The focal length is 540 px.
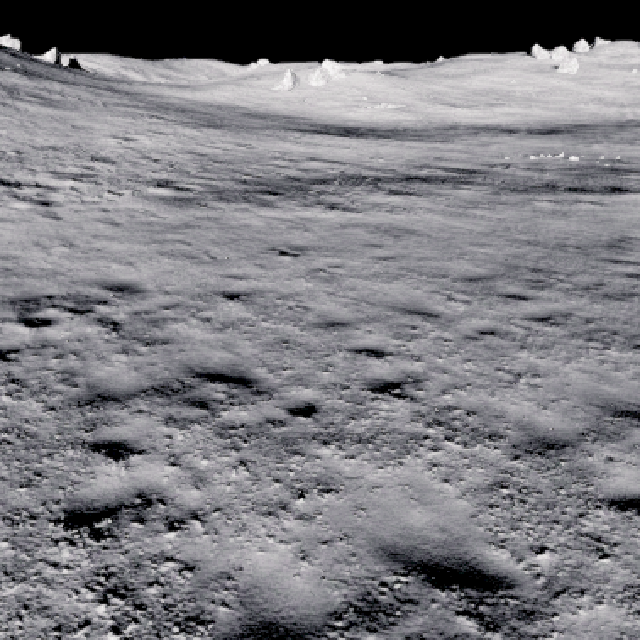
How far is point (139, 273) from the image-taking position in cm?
1165

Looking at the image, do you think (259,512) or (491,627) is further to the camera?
(259,512)

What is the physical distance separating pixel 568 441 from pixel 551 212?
13190 mm

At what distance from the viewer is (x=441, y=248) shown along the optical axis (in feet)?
46.1

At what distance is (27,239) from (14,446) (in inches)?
348

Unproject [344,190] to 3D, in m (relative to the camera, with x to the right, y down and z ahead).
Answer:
(0.92, -4.94, 20.21)

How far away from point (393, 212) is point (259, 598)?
46.6ft

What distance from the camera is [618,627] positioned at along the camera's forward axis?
15.4ft

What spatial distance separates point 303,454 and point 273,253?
7.54 metres

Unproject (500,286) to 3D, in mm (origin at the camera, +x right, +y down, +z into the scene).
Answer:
(3857, -741, 11662)

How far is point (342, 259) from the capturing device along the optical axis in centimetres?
1292

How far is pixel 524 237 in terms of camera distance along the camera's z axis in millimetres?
15196

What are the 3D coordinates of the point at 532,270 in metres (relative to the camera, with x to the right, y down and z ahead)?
(4.97, -1.21, 12.73)

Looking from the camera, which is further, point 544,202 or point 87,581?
point 544,202

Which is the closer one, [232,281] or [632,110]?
[232,281]

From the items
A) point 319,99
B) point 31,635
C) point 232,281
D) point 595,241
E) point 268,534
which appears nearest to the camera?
point 31,635

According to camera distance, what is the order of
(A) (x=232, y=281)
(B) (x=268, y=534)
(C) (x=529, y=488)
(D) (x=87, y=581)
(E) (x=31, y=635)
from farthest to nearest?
(A) (x=232, y=281) → (C) (x=529, y=488) → (B) (x=268, y=534) → (D) (x=87, y=581) → (E) (x=31, y=635)

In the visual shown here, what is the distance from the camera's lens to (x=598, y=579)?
509 centimetres

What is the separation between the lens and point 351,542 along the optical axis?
5339 millimetres

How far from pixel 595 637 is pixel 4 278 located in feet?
37.5

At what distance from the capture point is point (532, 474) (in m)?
6.31

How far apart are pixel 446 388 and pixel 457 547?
286 centimetres

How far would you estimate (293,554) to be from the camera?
518 centimetres
